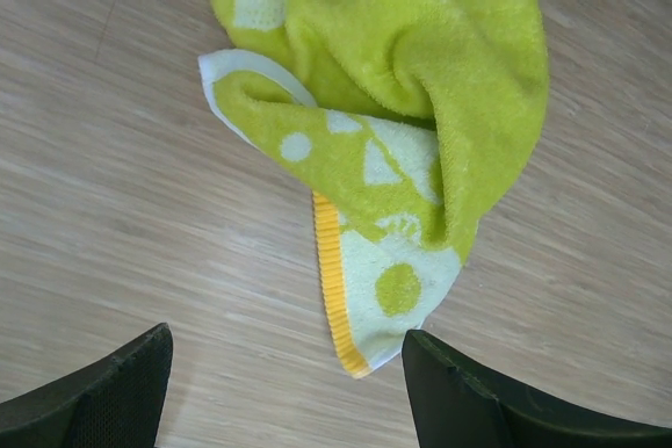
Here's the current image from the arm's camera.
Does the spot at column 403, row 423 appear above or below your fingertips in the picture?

below

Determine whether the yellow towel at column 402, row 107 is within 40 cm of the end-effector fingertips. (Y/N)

Y

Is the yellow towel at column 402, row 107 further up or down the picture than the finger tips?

up

